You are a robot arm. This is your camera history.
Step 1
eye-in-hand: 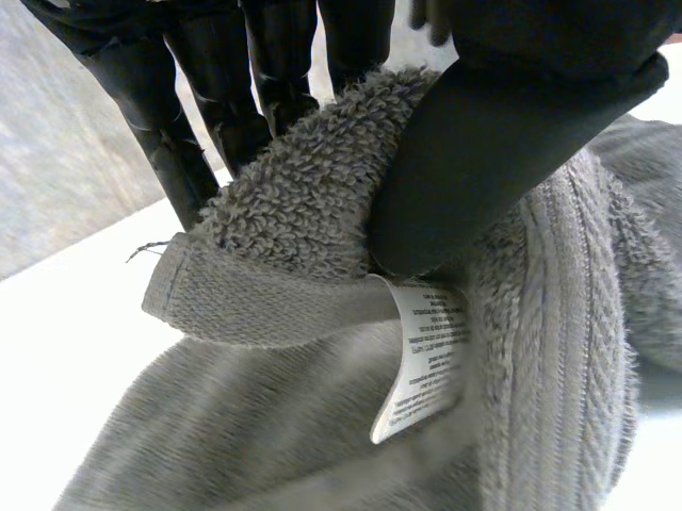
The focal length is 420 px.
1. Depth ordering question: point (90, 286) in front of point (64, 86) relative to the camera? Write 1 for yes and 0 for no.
1
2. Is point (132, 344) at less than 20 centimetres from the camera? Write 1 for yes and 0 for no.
0
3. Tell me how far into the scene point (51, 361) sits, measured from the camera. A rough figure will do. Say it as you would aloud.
Thirty-nine centimetres.
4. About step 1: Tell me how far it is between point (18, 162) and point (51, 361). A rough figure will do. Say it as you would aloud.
Thirty-three centimetres.
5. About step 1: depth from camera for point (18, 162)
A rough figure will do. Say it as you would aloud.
Fifty-six centimetres.
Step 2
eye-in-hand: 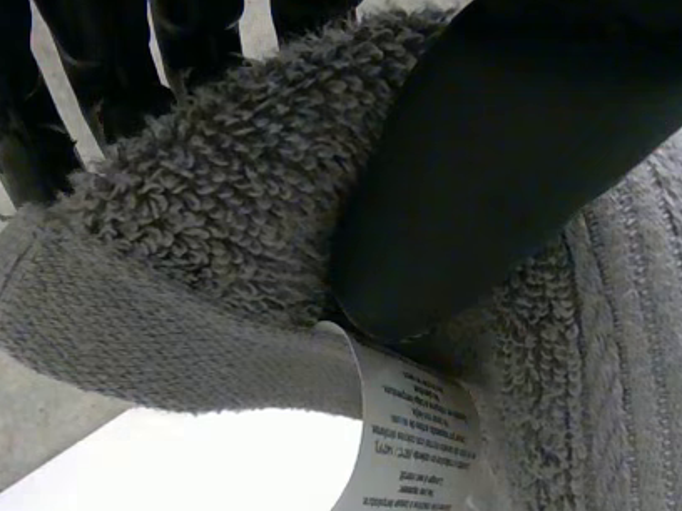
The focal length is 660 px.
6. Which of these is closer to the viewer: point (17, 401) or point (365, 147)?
Point (365, 147).
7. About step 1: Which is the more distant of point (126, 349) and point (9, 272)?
Point (9, 272).
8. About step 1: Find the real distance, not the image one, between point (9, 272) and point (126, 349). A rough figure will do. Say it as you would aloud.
Thirty-three centimetres.
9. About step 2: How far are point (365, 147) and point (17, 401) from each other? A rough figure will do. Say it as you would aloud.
Sixty-four centimetres.
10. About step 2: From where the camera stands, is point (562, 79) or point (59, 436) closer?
Point (562, 79).
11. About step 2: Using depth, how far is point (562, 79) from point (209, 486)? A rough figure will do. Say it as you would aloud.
Forty-nine centimetres.
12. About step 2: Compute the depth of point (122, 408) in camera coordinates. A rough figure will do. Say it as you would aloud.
Sixty-nine centimetres.
